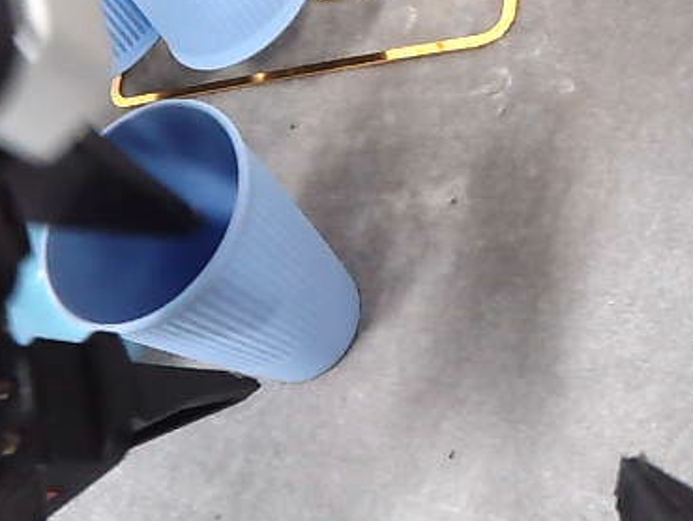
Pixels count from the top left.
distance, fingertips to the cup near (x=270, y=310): 6.2 inches.
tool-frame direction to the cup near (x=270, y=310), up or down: Down.
